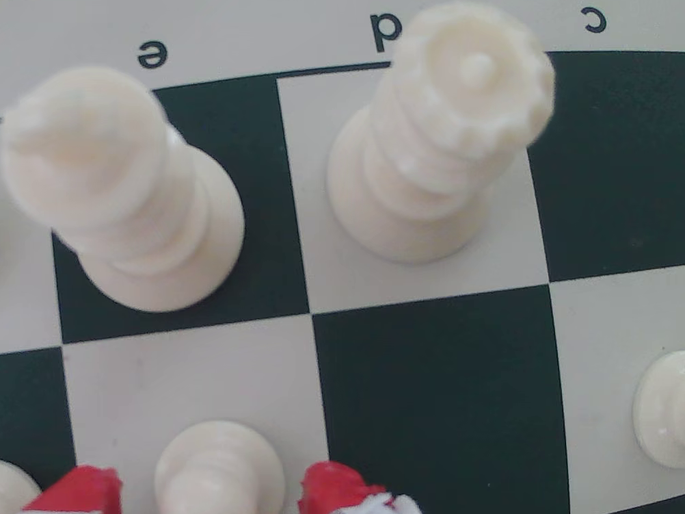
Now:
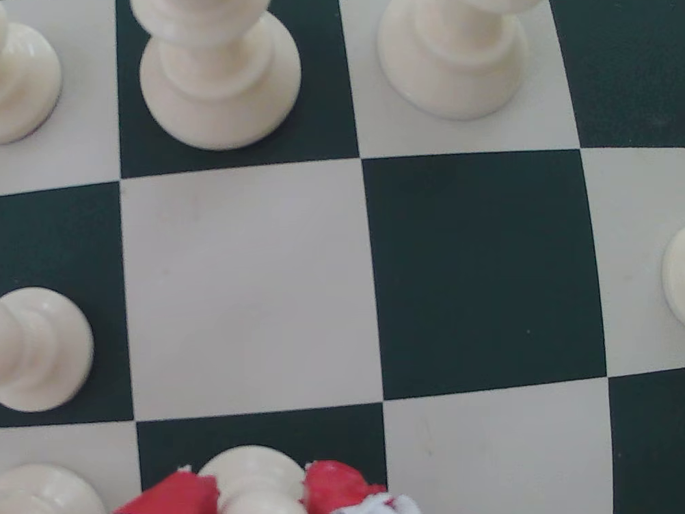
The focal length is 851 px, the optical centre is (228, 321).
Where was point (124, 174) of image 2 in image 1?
[65, 339]
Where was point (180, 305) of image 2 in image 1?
[131, 474]
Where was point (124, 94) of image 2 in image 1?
[59, 249]
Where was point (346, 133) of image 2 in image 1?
[295, 287]
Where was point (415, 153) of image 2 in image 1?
[370, 304]
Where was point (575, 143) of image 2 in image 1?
[543, 278]
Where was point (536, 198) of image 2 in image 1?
[499, 343]
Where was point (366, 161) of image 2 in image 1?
[316, 317]
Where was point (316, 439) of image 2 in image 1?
out of view
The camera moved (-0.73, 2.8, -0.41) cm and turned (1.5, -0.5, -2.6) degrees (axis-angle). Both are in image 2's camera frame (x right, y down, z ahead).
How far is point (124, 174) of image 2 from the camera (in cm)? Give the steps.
Same point in image 1: (65, 339)
Lens distortion: small
Without the rotation = (65, 339) rotated by (-1.5, 0.5, 2.6) degrees = (71, 354)
Disparity in y = 354 - 174 = 180 px
Pixels from centre = 354 - 321 = 33 px
Depth = (focal length * move down - pixels from centre * move ahead) / disparity = (851 * 2.8 - 33 * (-0.41)) / 180 = (2382.8 - (-13.53)) / 180 = 2396.33 / 180 = 13.3 cm
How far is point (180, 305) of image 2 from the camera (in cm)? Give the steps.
Same point in image 1: (131, 474)
Lens distortion: small
Without the rotation = (131, 474) rotated by (-1.5, 0.5, 2.6) degrees = (131, 493)
Disparity in y = 493 - 305 = 188 px
Pixels from centre = 493 - 321 = 172 px
Depth = (focal length * move down - pixels from centre * move ahead) / disparity = (851 * 2.8 - 172 * (-0.41)) / 188 = (2382.8 - (-70.52)) / 188 = 2453.32 / 188 = 13.0 cm
